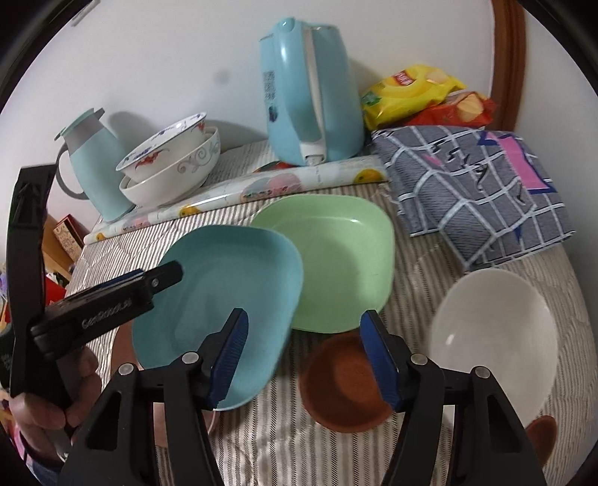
Estimate depth: the spot at (x=200, y=134).
[A] 11.5 inches
[B] 5.3 inches
Answer: A
Looking from the camera, how much further away is the spot at (x=386, y=112) than the spot at (x=452, y=110)?
[A] 0.8 inches
[B] 1.1 inches
[C] 1.6 inches
[D] 2.2 inches
Answer: D
Which sits in front relative to the camera, the spot at (x=344, y=424) or the spot at (x=320, y=65)?
[A] the spot at (x=320, y=65)
[B] the spot at (x=344, y=424)
Answer: B
From this vantage point, how far off is the spot at (x=153, y=209)?
[A] 18.2 inches
[B] 12.3 inches
Answer: B
Depth to the spot at (x=156, y=92), please.
[A] 7.1 inches
[B] 29.5 inches
[C] 11.4 inches
[D] 18.4 inches
Answer: C
